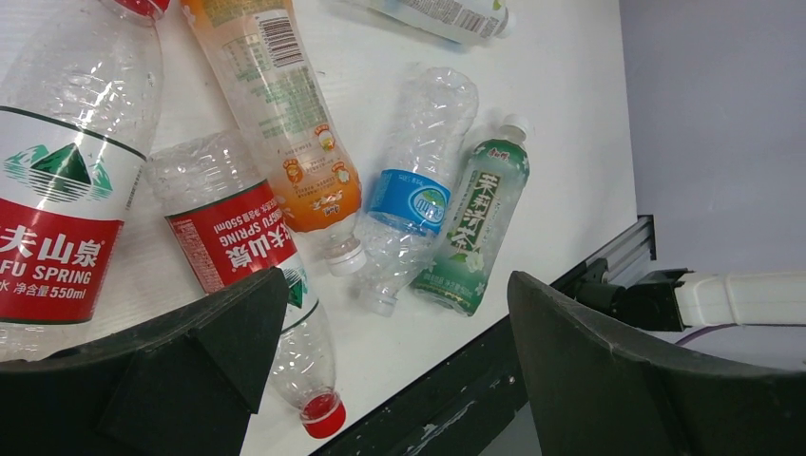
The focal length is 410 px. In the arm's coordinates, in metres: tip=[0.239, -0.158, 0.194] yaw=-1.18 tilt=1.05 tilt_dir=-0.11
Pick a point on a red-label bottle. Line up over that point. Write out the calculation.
Red-label bottle: at (233, 241)
Spot straight below the gripper: (262, 255)
Error right in the picture ≈ -0.017 m
Error up in the picture ≈ 0.008 m
Picture right, in the arm's axes = (cos(yaw), sin(yaw)) = (cos(-1.18), sin(-1.18)) = (0.381, -0.925)
Picture up, in the arm's axes = (-sin(yaw), cos(yaw)) = (0.925, 0.381)
Move = error right · picture right + error up · picture up = -0.017 · (0.381, -0.925) + 0.008 · (0.925, 0.381) = (0.001, 0.019) m
Target = tip + move = (0.239, -0.158) + (0.001, 0.019) = (0.240, -0.139) m
Distance to move = √(0.001² + 0.019²) = 0.019 m
Lined up to begin with (within 0.02 m)? 0.019 < 0.02, so yes
